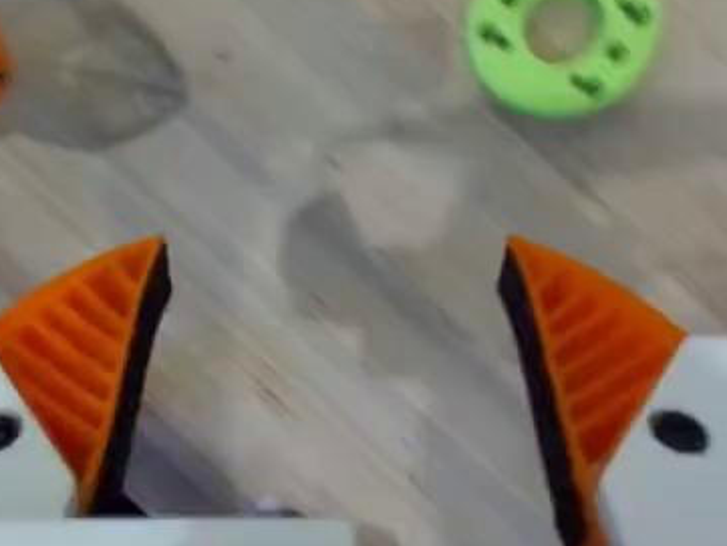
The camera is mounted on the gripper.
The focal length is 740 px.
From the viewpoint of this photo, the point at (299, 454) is 0.434 metres away.
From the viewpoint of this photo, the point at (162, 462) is 0.442 metres away.
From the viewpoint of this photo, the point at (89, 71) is 0.399 metres away.
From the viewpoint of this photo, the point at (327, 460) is 0.433 metres away.
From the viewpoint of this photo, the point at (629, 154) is 0.383 metres away.
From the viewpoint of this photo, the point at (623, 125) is 0.380 metres away.
